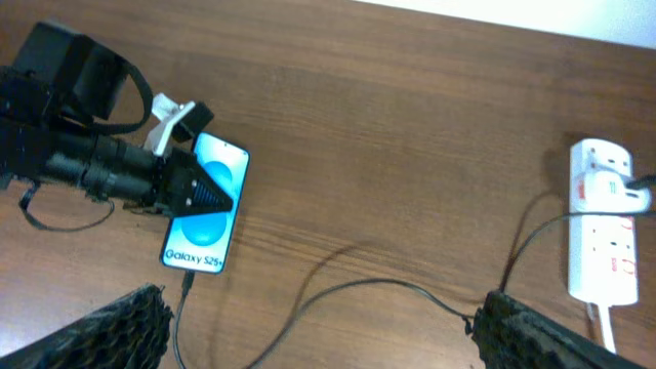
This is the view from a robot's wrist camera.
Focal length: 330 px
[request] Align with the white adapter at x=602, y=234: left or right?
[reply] right
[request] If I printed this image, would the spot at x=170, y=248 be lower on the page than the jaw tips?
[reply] no
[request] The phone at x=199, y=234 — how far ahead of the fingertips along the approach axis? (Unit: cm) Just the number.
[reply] 25.7
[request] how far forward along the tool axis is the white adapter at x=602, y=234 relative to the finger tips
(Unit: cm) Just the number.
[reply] 26.5
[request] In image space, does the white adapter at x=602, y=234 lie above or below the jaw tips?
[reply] above
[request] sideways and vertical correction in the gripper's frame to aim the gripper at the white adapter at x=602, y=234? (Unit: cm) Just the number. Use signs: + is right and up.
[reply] 33.1, -14.8
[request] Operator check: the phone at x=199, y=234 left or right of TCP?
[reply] left
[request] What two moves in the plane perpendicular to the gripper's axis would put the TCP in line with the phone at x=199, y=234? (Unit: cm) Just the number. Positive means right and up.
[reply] -14.9, -14.5
